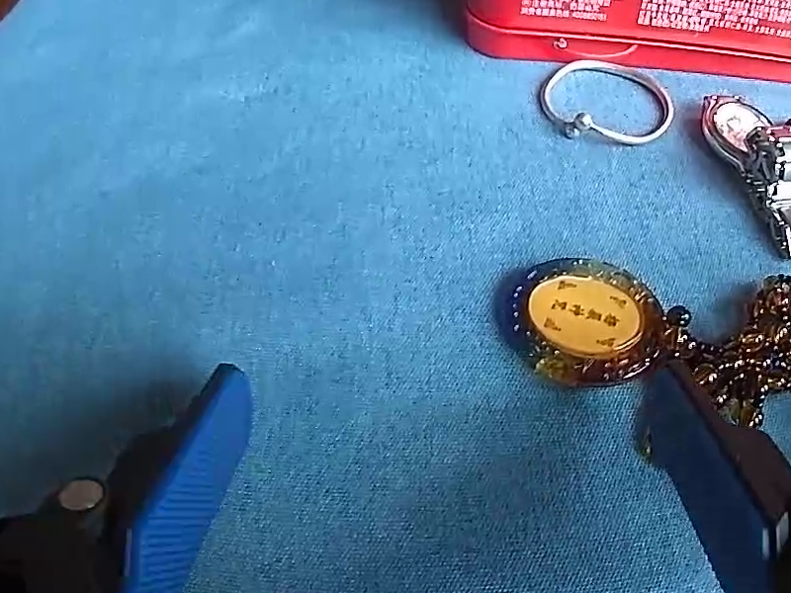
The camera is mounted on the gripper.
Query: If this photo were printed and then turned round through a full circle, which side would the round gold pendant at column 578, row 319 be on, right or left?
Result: right
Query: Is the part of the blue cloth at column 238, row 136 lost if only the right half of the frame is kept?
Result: yes
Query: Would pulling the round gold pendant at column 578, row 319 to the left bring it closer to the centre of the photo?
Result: yes
